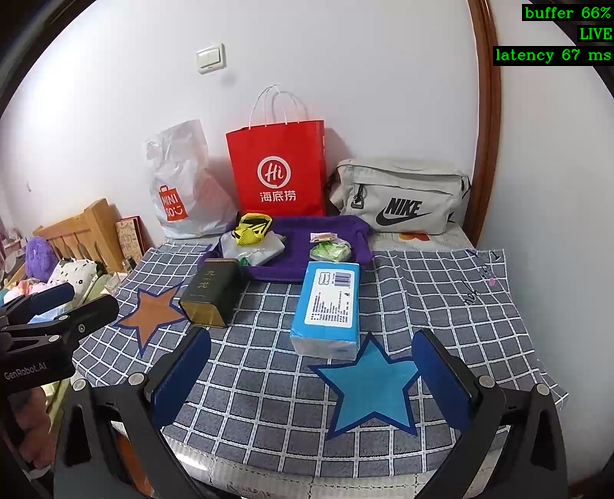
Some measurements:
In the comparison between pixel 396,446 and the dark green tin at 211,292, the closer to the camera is pixel 396,446.
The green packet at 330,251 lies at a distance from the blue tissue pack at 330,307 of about 0.18 meters.
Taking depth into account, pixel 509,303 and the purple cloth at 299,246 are 0.49 meters apart.
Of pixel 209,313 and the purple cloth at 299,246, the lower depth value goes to pixel 209,313.
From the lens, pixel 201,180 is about 0.52 meters away.
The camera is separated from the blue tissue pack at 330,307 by 0.33 meters.
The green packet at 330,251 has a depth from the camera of 0.49 meters.
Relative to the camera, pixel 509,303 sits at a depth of 0.35 meters.
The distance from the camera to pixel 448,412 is 0.07 meters.
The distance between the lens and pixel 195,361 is 0.09 meters.
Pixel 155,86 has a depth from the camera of 0.49 meters.
